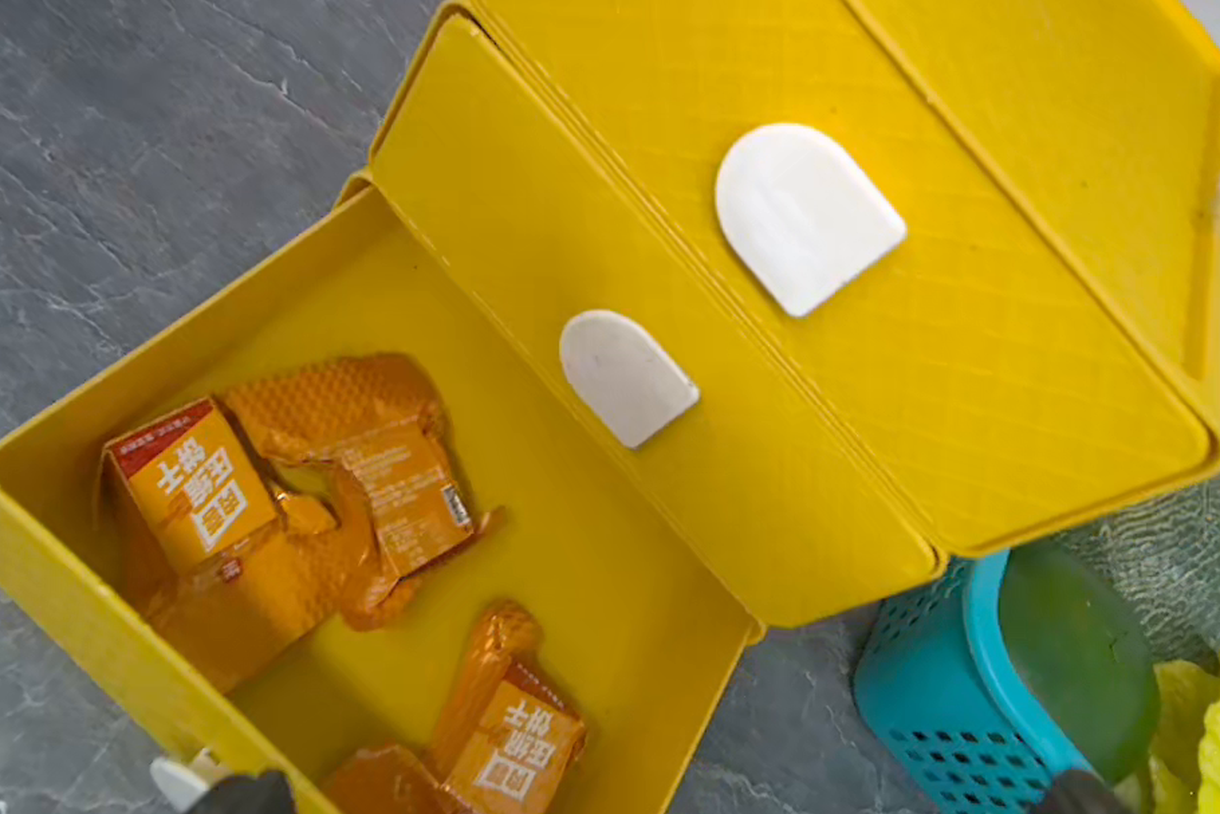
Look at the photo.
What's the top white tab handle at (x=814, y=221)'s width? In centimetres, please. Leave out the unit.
3.4

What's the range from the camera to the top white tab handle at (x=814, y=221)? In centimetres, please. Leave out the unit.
19.3

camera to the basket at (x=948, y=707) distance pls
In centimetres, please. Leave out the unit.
33.4

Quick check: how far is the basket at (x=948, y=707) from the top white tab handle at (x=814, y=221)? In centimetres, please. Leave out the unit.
22.4

